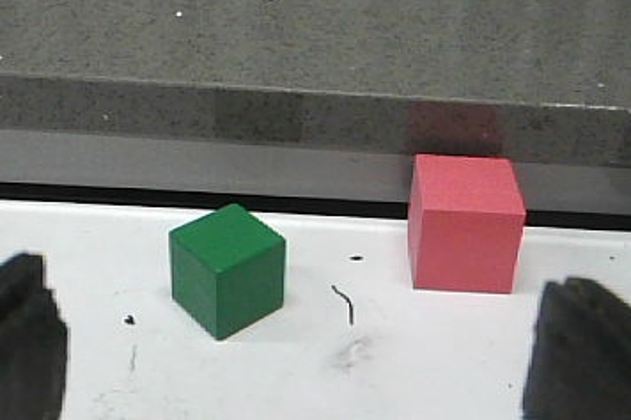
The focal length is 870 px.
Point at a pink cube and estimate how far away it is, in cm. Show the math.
Position in the image: (467, 206)
Endpoints: (463, 289), (470, 158)
Apparent span = √((470 − 463)² + (289 − 158)²) = 131 px
True span ≈ 8.0 cm
Depth = focal length × true span / apparent span = 870 × 8.0 / 131 = 53.1 cm
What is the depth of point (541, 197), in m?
0.577
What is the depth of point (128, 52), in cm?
57.8
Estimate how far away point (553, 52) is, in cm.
61.3
